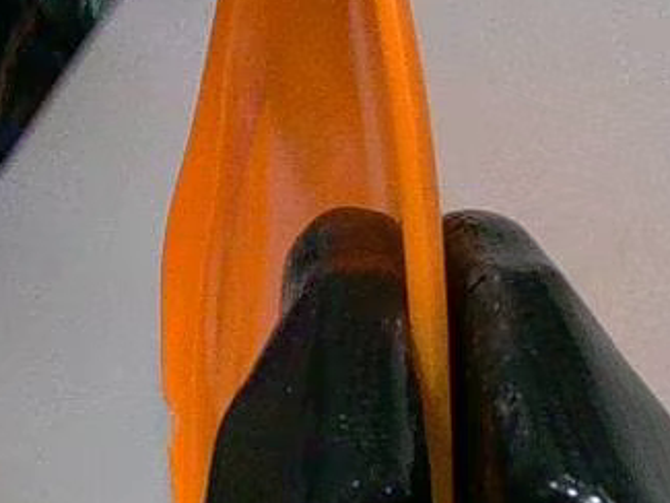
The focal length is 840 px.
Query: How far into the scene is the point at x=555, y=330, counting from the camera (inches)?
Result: approximately 3 in
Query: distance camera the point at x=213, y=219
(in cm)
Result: approximately 23 cm
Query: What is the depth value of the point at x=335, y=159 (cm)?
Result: approximately 15 cm
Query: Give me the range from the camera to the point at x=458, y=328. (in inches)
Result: approximately 3 in
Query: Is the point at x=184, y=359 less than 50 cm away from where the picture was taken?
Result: yes
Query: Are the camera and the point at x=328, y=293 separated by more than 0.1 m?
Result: no
